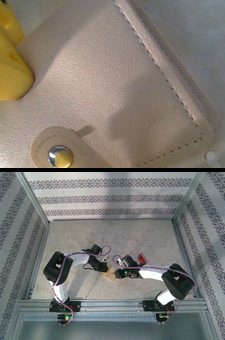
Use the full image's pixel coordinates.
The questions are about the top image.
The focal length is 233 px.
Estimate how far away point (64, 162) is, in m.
0.095
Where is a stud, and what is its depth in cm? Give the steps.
Position in the image: (60, 157)
Edge pixels: (48, 157), (73, 157)
Span in the image = 73 - 48 = 25 px
Real span ≈ 1.1 cm
Depth = focal length · real span / span in the image = 233 · 1.1 / 25 = 10.3 cm
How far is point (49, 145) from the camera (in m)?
0.099
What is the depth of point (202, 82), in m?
0.091
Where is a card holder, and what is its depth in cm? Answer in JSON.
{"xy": [112, 79], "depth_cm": 8.6}
